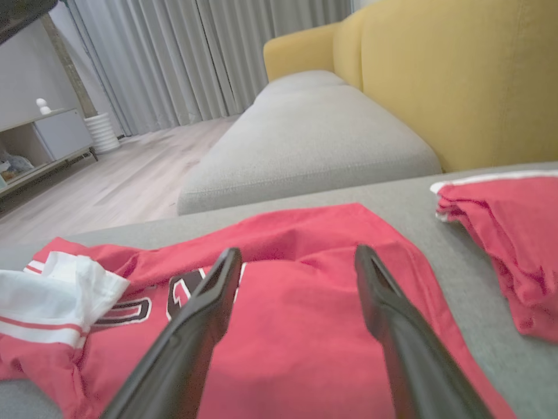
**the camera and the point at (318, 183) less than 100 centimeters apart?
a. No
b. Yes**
b

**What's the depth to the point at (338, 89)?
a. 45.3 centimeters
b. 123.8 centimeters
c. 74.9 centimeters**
b

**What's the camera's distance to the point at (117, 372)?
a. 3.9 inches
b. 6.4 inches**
b

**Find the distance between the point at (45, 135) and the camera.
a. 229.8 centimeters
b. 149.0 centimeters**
a

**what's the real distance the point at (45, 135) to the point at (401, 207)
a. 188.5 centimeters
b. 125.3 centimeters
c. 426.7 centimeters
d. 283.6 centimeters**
d

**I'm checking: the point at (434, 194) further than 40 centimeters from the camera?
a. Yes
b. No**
b

